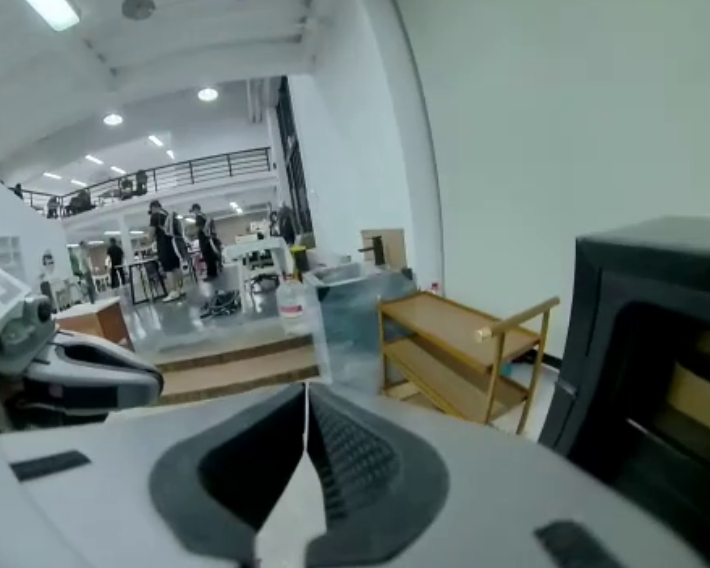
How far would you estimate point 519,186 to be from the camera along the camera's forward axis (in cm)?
85.8

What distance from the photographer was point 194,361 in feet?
5.924

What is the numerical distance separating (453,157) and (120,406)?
1393mm

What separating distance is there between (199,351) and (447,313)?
203.9 cm

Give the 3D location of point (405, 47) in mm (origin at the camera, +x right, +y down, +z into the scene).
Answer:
(357, -1331, 1064)

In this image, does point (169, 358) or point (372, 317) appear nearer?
point (372, 317)

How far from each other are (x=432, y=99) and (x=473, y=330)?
3.740ft

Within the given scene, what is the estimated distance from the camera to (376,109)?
1.264 metres

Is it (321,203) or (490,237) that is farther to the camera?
(321,203)

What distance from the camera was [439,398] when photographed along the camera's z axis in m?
0.873

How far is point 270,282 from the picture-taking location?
392.8cm

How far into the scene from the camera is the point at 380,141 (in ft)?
4.372

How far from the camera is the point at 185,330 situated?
222.7 centimetres

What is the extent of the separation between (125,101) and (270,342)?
9.154 feet

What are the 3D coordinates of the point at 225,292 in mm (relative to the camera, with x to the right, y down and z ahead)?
(-1762, 133, 3048)

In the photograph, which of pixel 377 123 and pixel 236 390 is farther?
pixel 236 390

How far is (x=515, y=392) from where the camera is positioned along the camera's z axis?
2.709 feet

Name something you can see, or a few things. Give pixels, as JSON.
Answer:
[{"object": "black fridge", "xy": [691, 339]}]
